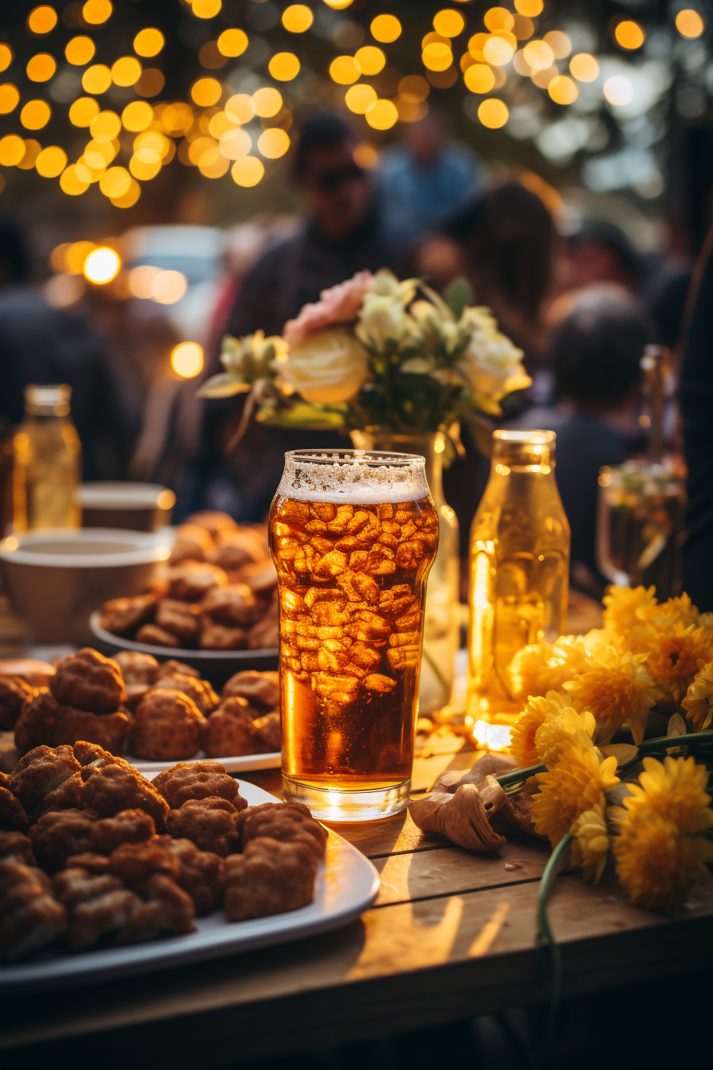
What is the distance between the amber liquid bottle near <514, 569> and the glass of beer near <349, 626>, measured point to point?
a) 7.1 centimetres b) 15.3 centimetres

b) 15.3 centimetres

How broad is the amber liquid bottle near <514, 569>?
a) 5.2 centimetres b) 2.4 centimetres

a) 5.2 centimetres

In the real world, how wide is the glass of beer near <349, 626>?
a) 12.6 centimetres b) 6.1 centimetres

b) 6.1 centimetres

